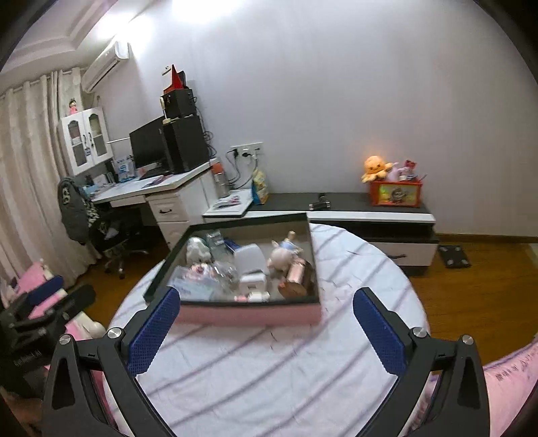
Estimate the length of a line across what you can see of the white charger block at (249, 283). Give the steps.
Physical size ≈ 4.4 cm
Edges: (238, 285), (266, 281)
Size in the image = √((266 - 238)² + (285 - 281)²) = 28 px
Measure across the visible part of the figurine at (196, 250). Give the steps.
Physical size ≈ 4.6 cm
Edges: (186, 252), (208, 248)
Size in the image = √((208 - 186)² + (252 - 248)²) = 22 px
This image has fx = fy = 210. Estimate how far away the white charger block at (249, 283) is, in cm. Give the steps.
Distance = focal length · physical size / size in the image = 210 · 4.4 / 28 = 33.0 cm
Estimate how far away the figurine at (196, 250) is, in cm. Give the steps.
Distance = focal length · physical size / size in the image = 210 · 4.6 / 22 = 43.9 cm
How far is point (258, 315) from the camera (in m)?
0.27
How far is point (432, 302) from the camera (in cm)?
86.4
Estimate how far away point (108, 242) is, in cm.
146.6
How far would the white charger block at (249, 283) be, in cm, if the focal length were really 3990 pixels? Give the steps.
Distance = focal length · physical size / size in the image = 3990 · 4.4 / 28 = 627.0 cm
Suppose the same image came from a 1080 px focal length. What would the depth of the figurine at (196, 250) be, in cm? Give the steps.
Distance = focal length · physical size / size in the image = 1080 · 4.6 / 22 = 225.8 cm
